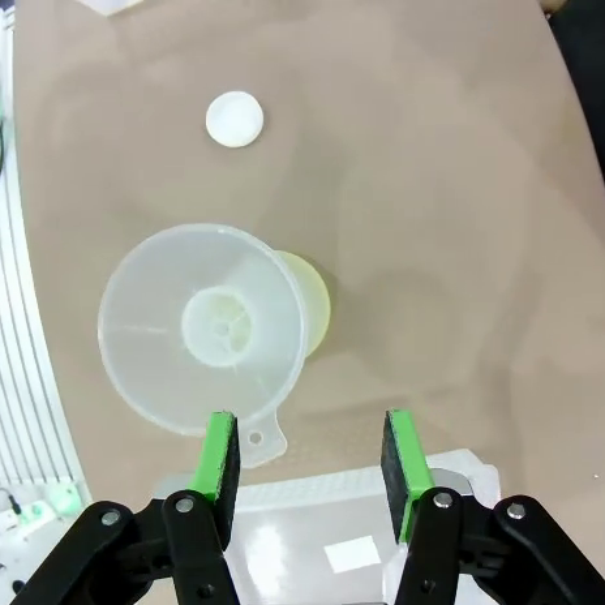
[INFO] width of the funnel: 100 millimeters
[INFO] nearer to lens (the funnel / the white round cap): the funnel
